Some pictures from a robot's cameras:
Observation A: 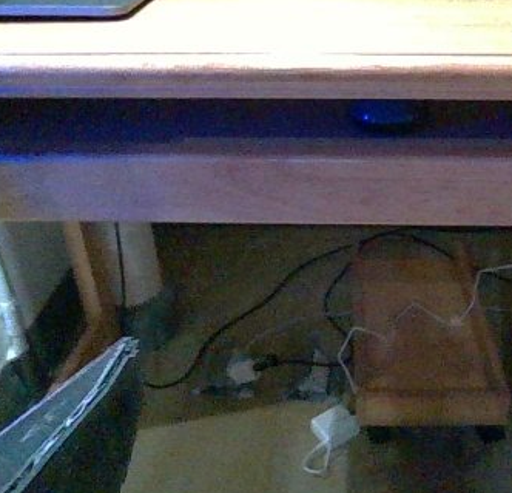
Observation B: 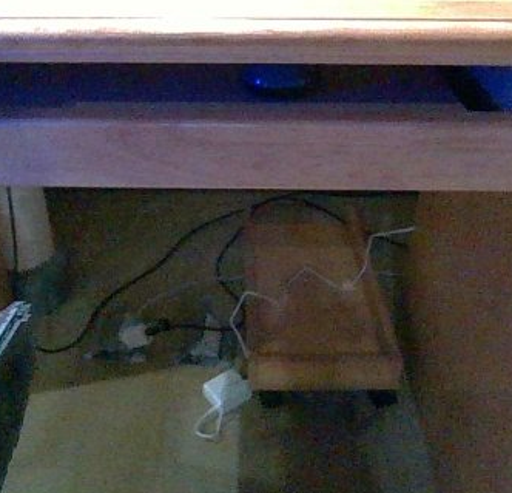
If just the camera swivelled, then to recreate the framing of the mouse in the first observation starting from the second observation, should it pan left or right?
Left.
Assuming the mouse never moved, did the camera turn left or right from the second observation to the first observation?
Left.
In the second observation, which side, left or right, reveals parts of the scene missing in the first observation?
Right.
